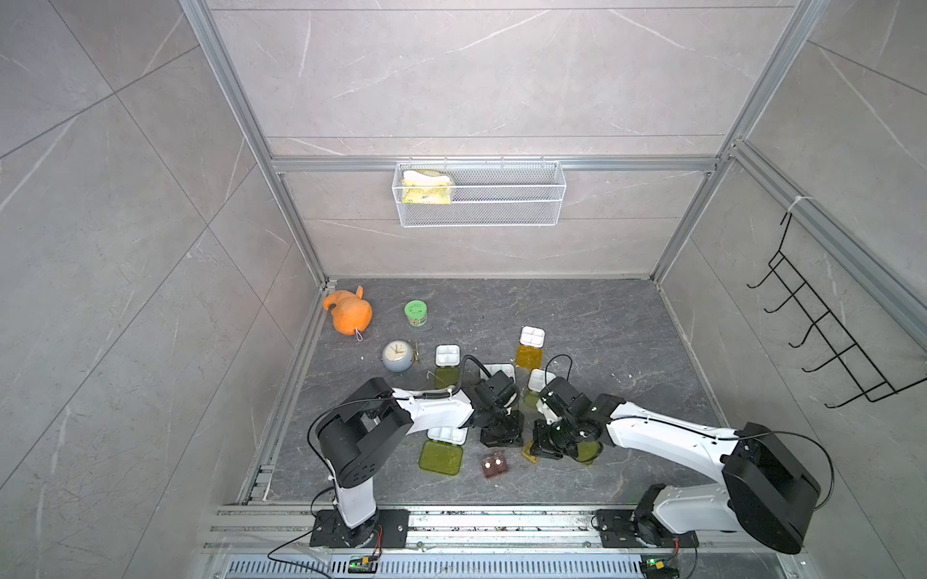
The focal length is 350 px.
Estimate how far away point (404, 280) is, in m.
1.228
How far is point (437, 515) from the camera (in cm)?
77.8
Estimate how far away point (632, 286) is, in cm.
121.3
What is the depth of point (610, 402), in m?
0.627
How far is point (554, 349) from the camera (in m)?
1.047
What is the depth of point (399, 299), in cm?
117.9
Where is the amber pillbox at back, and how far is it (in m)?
(529, 353), 1.040 m
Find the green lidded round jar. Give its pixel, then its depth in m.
(415, 310), 1.078 m
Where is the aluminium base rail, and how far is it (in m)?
(571, 534), 0.747 m
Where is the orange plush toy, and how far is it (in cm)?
(351, 313), 103.0 cm
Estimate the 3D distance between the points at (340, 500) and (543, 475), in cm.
46.6
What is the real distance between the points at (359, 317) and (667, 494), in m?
0.848
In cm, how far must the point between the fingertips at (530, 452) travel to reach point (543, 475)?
6.1
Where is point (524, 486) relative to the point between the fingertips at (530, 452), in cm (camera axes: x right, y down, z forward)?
-1.7, 7.0, -1.5
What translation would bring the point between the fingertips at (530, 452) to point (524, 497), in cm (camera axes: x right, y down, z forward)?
-2.0, 8.9, -3.0
